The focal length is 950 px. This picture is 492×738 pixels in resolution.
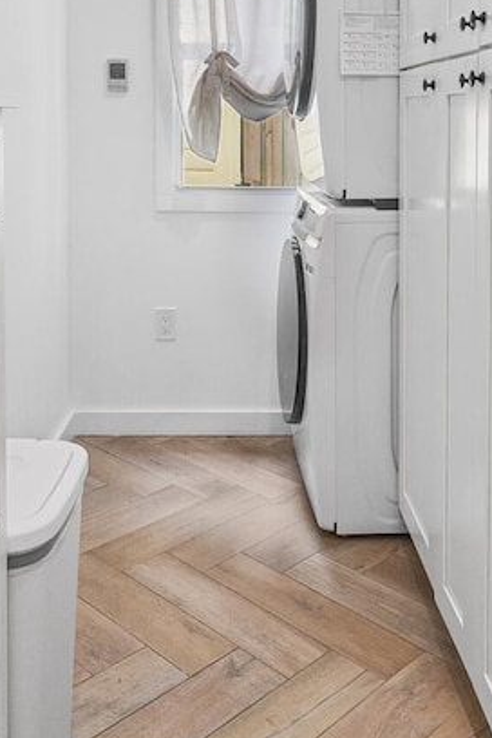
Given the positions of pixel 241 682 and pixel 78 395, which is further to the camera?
pixel 78 395

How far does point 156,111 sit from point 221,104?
256 mm

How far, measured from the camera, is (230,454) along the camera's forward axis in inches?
143

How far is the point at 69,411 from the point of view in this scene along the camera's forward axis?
3776 mm

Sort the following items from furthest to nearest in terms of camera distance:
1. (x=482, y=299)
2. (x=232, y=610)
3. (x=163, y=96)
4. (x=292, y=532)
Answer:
1. (x=163, y=96)
2. (x=292, y=532)
3. (x=232, y=610)
4. (x=482, y=299)

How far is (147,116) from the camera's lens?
3.63 m

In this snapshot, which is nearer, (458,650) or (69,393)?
(458,650)

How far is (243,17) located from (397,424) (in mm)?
1734

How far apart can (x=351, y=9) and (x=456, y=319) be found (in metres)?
1.10

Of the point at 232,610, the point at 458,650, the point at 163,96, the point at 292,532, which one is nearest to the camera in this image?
the point at 458,650

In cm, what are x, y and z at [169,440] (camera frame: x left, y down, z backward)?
(30, 27, -381)

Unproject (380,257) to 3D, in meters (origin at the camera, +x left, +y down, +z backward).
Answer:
(-0.38, -0.32, -2.68)

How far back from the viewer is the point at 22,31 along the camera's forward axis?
2838 millimetres

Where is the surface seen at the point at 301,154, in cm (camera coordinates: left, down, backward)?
(-19, -73, -316)

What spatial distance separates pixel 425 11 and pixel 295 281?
1.04 metres

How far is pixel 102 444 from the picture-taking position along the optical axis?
12.3ft

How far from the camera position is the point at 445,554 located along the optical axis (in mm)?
2107

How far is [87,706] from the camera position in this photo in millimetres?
2059

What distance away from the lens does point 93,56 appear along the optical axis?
358cm

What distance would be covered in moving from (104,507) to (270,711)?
1.20m

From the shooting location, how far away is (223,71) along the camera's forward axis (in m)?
3.56

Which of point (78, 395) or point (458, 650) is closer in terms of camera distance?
point (458, 650)

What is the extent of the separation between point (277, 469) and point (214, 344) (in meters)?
0.61
